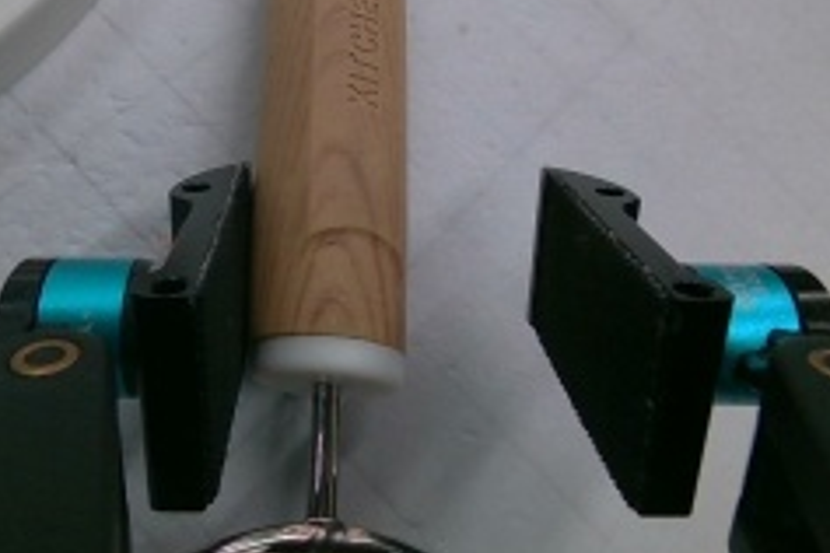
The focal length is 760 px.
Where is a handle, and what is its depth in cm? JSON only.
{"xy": [334, 92], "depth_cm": 10.5}
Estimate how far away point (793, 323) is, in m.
0.08
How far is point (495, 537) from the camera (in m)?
0.11
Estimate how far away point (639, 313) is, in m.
0.07
